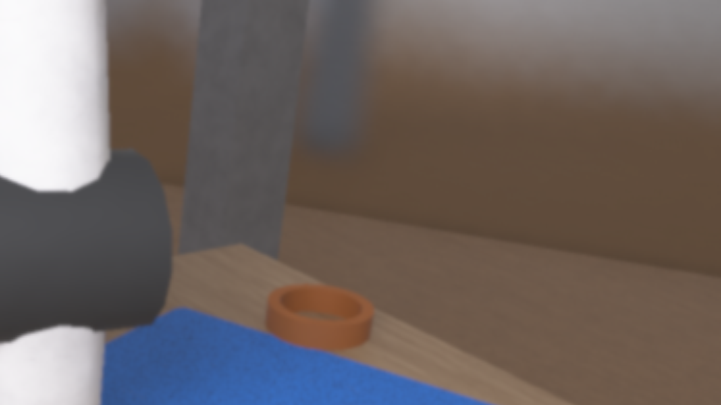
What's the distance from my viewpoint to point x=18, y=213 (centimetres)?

Around 61.2 centimetres

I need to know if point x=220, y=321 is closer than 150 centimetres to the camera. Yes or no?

Yes

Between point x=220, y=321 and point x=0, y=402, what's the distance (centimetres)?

Around 39.7 centimetres

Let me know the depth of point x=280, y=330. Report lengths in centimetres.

Around 101.7 centimetres

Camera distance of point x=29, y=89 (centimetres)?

Around 61.9 centimetres

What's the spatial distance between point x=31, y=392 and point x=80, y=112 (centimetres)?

Around 15.8 centimetres

